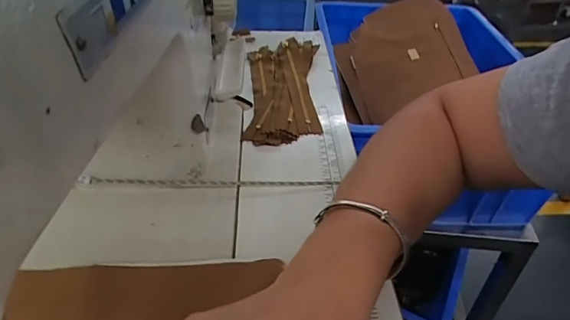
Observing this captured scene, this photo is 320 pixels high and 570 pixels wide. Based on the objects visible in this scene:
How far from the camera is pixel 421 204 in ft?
0.957

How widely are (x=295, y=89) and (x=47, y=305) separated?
323 millimetres

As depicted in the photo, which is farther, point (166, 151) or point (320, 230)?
point (166, 151)

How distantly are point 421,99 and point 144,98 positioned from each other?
22.2 centimetres

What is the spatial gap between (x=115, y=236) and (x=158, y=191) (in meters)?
0.053

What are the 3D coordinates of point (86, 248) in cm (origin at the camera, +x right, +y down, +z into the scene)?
(-14.5, 6.5, 31.1)

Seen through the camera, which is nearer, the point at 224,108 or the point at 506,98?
the point at 506,98

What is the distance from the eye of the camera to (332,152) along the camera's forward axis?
41.0 cm

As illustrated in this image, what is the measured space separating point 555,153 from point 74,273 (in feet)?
1.071

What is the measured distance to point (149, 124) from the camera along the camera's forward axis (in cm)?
32.4

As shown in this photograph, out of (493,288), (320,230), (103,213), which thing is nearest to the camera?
(320,230)

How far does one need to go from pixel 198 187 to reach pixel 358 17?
820mm

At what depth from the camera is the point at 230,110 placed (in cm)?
46.3

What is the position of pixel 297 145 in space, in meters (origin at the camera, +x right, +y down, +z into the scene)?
(0.012, -0.014, 0.419)

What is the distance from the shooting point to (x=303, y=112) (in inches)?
18.15

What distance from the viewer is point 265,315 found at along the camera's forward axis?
0.204m

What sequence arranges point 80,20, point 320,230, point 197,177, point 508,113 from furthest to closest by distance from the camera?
point 197,177, point 508,113, point 320,230, point 80,20

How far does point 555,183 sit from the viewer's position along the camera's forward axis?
27.7 centimetres

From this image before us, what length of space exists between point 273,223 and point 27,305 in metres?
0.172

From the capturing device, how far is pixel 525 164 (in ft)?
0.937

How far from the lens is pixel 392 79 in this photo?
2.455ft

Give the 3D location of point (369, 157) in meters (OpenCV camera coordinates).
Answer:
(0.062, -0.002, 0.313)

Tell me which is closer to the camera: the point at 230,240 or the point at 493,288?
the point at 230,240
